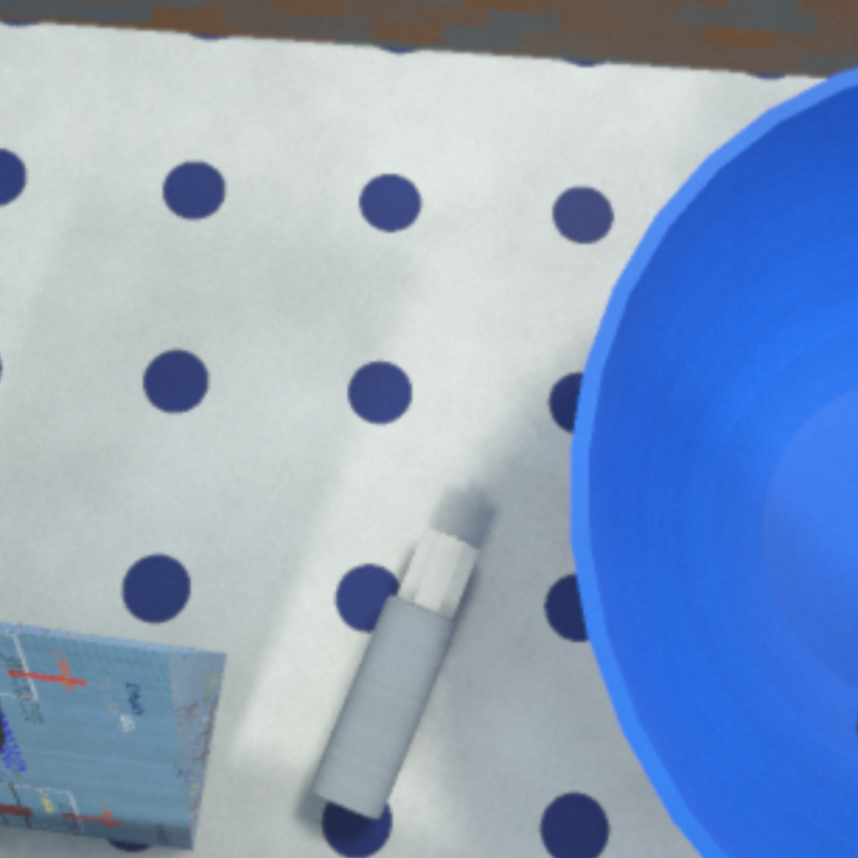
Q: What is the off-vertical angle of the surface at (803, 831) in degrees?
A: 37°
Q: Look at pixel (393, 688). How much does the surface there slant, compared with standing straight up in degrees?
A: 89°
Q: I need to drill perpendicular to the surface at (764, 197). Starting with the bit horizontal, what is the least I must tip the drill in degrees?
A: 26°
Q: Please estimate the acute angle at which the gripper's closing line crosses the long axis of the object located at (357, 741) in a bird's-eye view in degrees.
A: 67°
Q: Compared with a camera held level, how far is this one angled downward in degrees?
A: 79°
